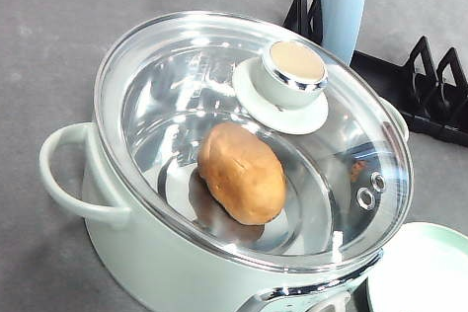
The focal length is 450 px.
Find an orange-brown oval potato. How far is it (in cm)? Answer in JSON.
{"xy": [240, 168], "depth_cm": 35.4}
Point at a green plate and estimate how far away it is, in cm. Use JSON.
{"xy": [435, 276], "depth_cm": 50.8}
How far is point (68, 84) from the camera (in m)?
0.472
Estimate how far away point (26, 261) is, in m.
0.359
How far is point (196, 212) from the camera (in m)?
0.397
